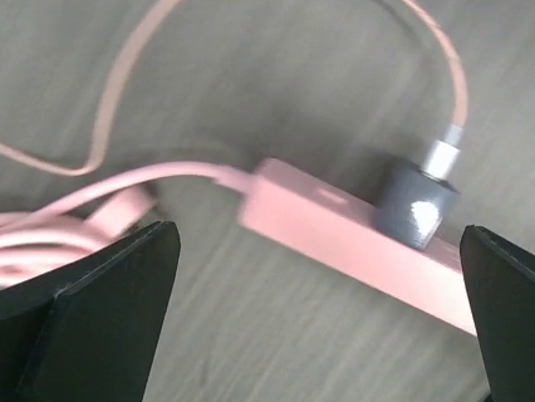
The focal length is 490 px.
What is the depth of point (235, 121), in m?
0.27
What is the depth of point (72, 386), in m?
0.09
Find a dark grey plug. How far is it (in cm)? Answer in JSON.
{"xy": [415, 202], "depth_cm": 23.0}
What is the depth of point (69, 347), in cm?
8.8
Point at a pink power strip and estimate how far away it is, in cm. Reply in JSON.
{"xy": [294, 209], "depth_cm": 23.0}
